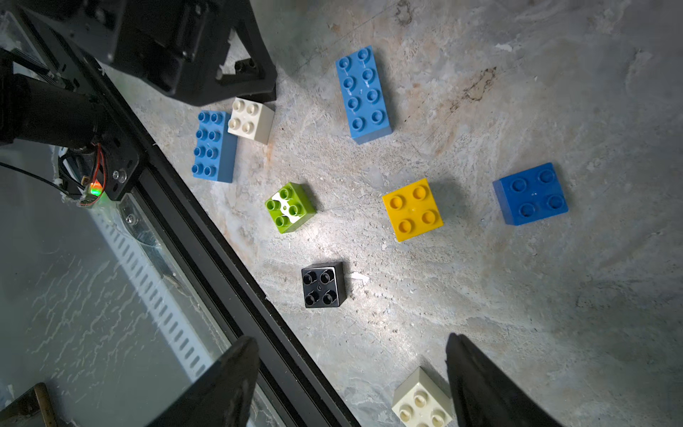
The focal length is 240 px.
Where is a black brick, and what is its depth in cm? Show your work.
Location: (322, 285)
Edges: (302, 288), (344, 283)
Size in the image = √((344 − 302)² + (288 − 283)²) = 42 px
Actual size ≈ 3.5 cm
Distance = focal length × actual size ÷ size in the image = 240 × 3.5 ÷ 42 = 20.0 cm
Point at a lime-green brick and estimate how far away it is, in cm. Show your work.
Location: (289, 207)
Edges: (271, 217), (308, 197)
Size in the image = √((308 − 271)² + (217 − 197)²) = 42 px
Actual size ≈ 3.6 cm
Distance = focal length × actual size ÷ size in the image = 240 × 3.6 ÷ 42 = 20.6 cm
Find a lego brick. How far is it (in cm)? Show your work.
Location: (412, 210)
Edges: (389, 219), (435, 201)
Size in the image = √((435 − 389)² + (219 − 201)²) = 49 px
Actual size ≈ 3.1 cm
Distance = focal length × actual size ÷ size in the image = 240 × 3.1 ÷ 49 = 15.2 cm
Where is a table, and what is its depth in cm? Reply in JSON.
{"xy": [517, 314], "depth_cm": 17.6}
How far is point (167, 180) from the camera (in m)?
0.267
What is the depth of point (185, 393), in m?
0.067
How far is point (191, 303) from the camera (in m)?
0.258
